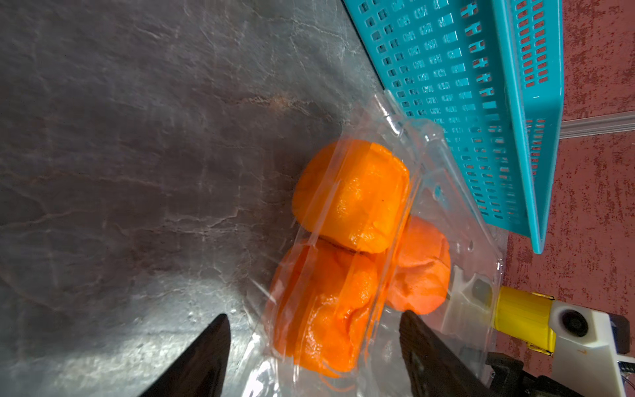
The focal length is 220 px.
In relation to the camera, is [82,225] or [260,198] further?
[260,198]

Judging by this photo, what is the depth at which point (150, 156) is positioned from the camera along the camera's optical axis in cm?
10.9

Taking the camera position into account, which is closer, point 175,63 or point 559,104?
point 175,63

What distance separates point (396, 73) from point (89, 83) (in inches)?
8.08

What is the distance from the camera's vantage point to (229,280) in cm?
13.6

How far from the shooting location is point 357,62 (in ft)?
0.657

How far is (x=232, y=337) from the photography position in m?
0.138

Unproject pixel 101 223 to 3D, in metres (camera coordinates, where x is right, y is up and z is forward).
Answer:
(-0.095, -0.011, 0.099)

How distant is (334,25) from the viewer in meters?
0.182

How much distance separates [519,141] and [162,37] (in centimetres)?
22.9

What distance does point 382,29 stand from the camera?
0.576 ft

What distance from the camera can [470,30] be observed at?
0.448 ft

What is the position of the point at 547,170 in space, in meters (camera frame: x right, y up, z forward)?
(0.299, 0.032, 0.284)

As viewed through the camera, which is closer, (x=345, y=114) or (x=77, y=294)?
(x=77, y=294)

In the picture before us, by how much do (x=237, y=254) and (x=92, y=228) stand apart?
0.222 ft

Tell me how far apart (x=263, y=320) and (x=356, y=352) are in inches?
2.59

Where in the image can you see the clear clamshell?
(429,144)

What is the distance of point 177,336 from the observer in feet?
0.391
